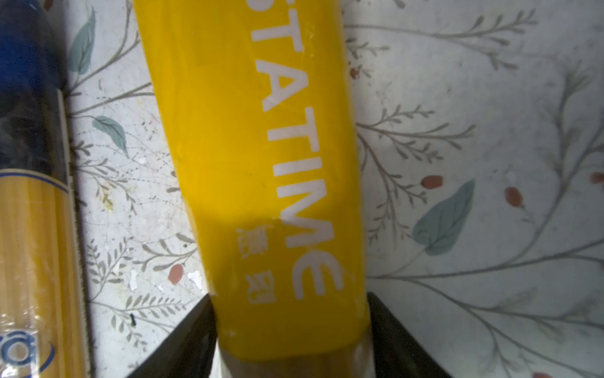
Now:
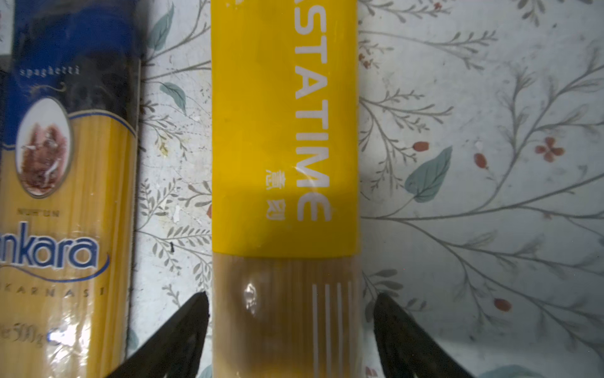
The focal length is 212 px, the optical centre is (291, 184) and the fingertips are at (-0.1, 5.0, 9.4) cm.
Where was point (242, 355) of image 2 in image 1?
out of view
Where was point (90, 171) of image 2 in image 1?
[11, 249]
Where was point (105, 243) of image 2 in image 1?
[45, 332]
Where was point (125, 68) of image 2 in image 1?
[36, 107]
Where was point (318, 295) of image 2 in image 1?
out of view
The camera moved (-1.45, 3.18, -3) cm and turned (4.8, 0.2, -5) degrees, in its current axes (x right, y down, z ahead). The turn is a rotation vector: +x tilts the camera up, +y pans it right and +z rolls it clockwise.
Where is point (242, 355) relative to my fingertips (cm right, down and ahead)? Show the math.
Same point in image 1: out of view, so can't triangulate
Depth ≈ 9.3 cm
Right of the camera ≈ -2.1 cm
Down from the camera ≈ 7.1 cm
Offset = (right, down, depth) - fingertips = (-2.1, 7.1, 9.3) - (-0.1, 5.0, 9.4) = (-2.0, 2.1, -0.1) cm
Between the fingers? maybe
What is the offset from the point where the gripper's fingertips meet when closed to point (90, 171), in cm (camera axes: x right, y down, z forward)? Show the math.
Same point in image 1: (11, 249)
Lens distortion: small
With the camera's turn undone = (11, 249) rotated by (-4.8, -0.2, 5) degrees = (-4, 244)
Disparity in x = -4 - 90 = -94 px
Pixels from centre = -4 - 291 = -295 px
Depth = (focal length * move right - pixels from centre * move ahead) / disparity = (212 * (-1.45) - (-295) * (-3)) / (-94) = (-307.4 - 885) / (-94) = -1192.4 / (-94) = 12.7 cm
Right of the camera = (x - centre x) * depth / focal length = (90 - 291) * 12.7 / 212 = -12.0 cm
Down from the camera = (y - centre y) * depth / focal length = (171 - 184) * 12.7 / 212 = -0.8 cm
Offset = (right, down, depth) - fingertips = (-12.0, -0.8, 12.7) - (-0.1, 5.0, 9.4) = (-11.9, -5.8, 3.3) cm
Between the fingers? no
